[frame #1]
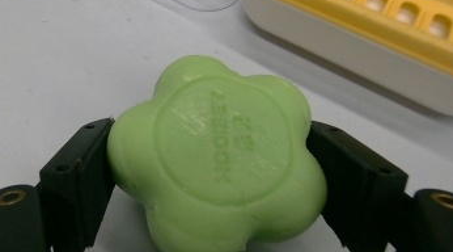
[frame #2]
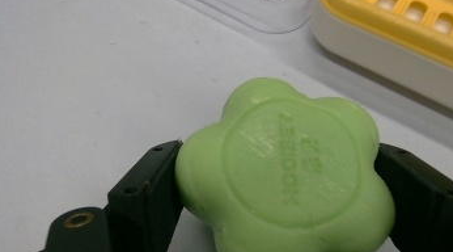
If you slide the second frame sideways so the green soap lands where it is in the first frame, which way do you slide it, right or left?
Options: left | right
left

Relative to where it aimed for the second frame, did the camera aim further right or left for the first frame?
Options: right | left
right

